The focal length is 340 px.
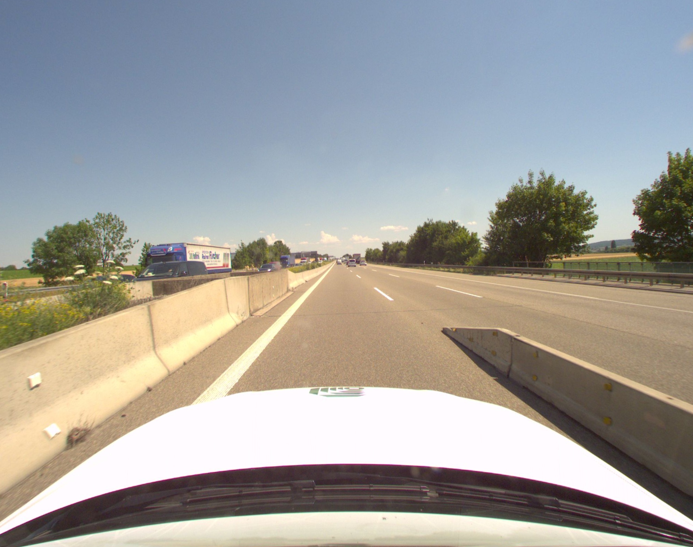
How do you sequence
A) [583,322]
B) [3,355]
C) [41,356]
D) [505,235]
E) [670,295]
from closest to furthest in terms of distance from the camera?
[3,355] → [41,356] → [583,322] → [670,295] → [505,235]

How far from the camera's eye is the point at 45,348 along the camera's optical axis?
280 cm

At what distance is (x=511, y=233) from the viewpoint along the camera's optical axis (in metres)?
34.3

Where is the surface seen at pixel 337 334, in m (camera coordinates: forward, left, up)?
(7.26, 0.21, -1.27)

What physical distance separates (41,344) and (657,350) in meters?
8.20

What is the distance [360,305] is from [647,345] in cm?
743

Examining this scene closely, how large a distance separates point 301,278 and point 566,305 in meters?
16.8

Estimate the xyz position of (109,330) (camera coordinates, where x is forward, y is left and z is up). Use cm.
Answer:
(363, 262, -62)

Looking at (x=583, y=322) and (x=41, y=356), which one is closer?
(x=41, y=356)

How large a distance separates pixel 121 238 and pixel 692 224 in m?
51.0

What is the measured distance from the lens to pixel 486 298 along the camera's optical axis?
13317 mm

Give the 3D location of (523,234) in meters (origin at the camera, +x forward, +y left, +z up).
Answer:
(32.92, -16.83, 3.72)

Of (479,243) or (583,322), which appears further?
(479,243)

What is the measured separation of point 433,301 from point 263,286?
6.16m

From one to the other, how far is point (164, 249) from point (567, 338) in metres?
30.7

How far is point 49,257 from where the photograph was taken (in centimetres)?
2989

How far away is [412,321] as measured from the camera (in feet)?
28.5

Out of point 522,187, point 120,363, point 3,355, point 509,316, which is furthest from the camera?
point 522,187

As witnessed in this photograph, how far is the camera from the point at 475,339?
18.5 ft

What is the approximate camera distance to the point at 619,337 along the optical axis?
6.64m

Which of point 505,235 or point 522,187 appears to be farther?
point 505,235

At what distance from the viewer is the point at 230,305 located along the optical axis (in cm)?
813

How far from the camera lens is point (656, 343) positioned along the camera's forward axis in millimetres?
6228
